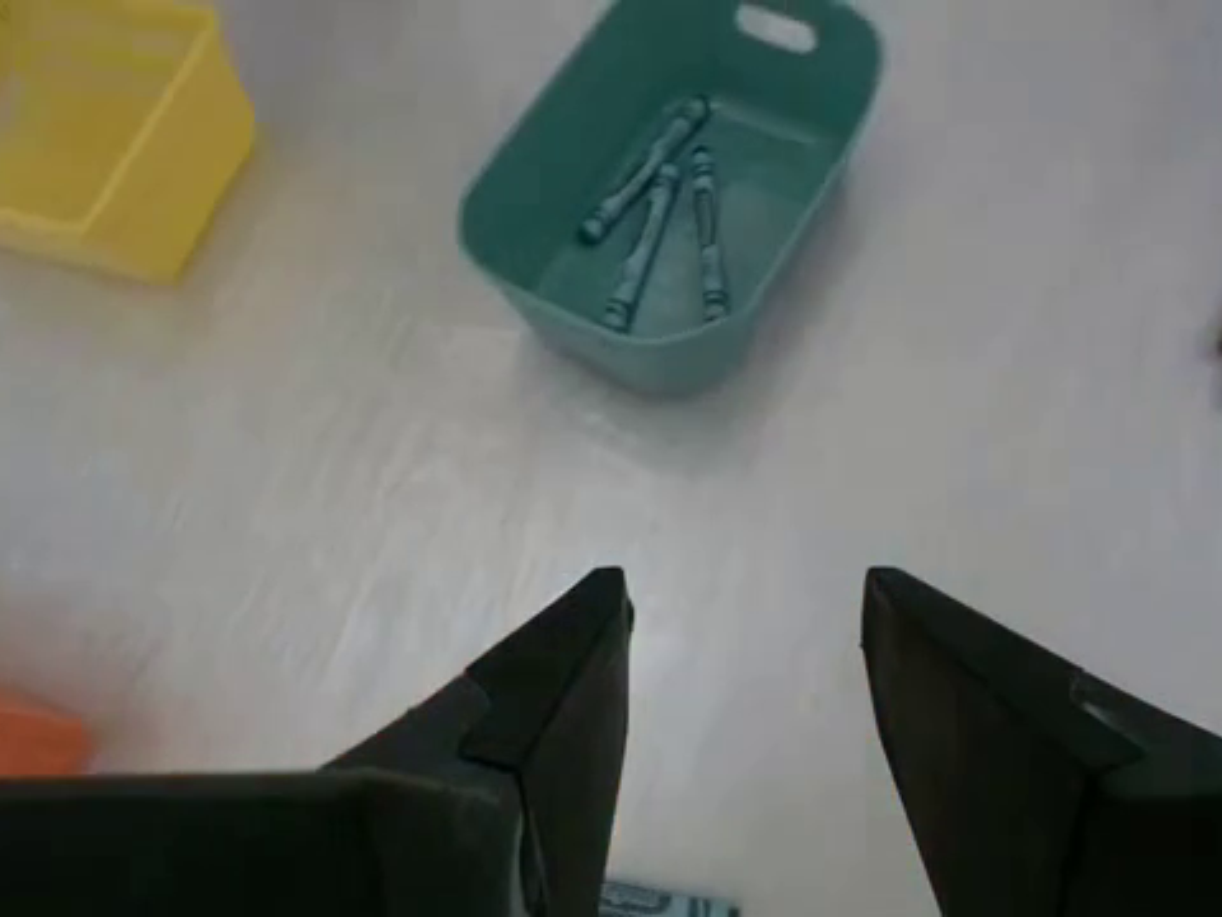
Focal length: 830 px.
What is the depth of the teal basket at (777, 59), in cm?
31.8
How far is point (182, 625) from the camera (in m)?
0.298
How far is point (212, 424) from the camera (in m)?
0.330
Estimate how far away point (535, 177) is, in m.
0.308
